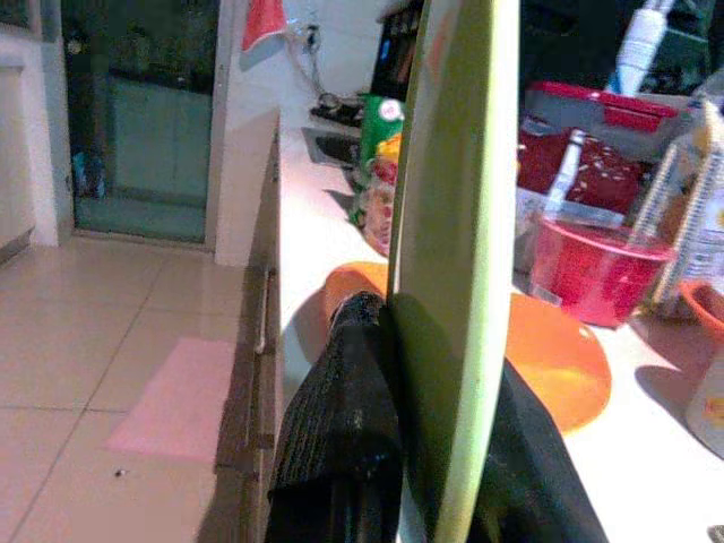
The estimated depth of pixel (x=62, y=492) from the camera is 39 inches.
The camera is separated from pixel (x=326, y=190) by 29 inches.
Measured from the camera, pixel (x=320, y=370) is 3 inches away.
